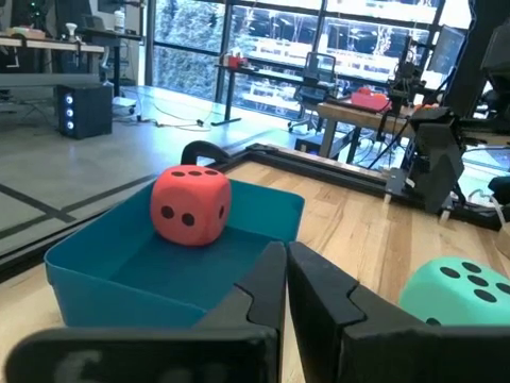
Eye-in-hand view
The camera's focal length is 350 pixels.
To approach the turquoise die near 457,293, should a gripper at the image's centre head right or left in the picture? Right.
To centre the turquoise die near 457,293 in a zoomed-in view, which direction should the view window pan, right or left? Right.
